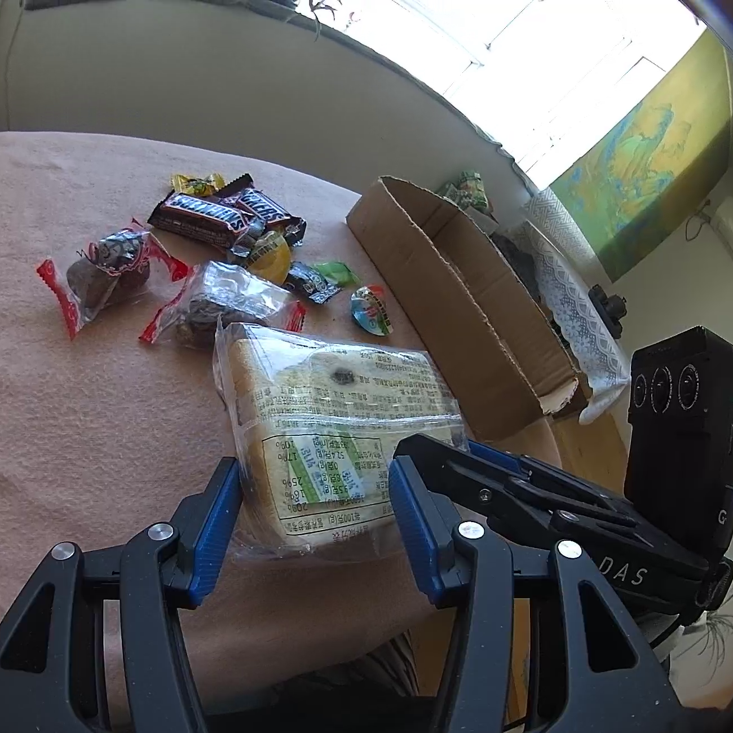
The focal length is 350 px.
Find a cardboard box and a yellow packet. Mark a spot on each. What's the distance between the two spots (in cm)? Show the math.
Cardboard box: pixel (508, 370), depth ~ 21.7 cm
Yellow packet: pixel (269, 258), depth ~ 21.9 cm
Difference across the image ~ 18.0 cm
Depth difference = 21.9 - 21.7 = 0.2 cm
Straight-line distance = sqrt(difference across the image**2 + depth difference**2) = sqrt(18.0**2 + 0.2**2) = 18.0 cm
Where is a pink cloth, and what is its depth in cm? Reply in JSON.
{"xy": [44, 433], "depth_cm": 11.3}
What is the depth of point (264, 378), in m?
0.115
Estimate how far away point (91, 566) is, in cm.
6.2
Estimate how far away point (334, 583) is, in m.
0.144
